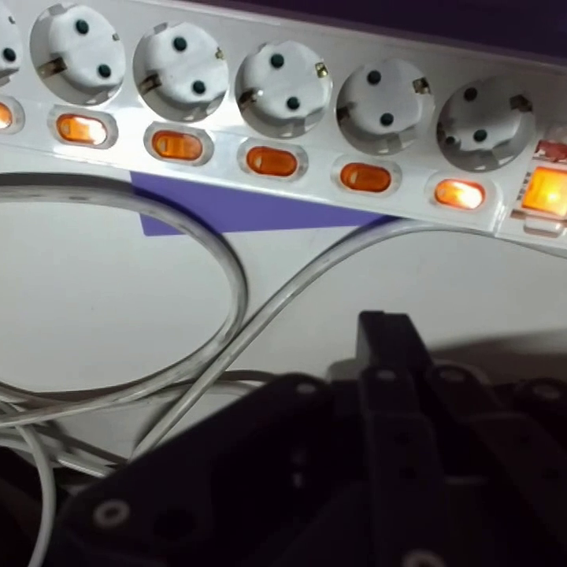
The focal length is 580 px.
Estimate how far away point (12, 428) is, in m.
0.394
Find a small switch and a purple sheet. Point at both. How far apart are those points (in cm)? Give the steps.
Small switch: at (458, 194), depth ≈ 25.5 cm
Purple sheet: at (281, 209), depth ≈ 30.2 cm
Difference across the image ≈ 7.8 cm
Depth difference = 30.2 − 25.5 = 4.7 cm
Total distance = √(difference across the image² + depth difference²) = √(7.8² + 4.7²) = 9.1 cm
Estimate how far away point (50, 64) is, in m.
0.246
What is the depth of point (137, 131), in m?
0.250
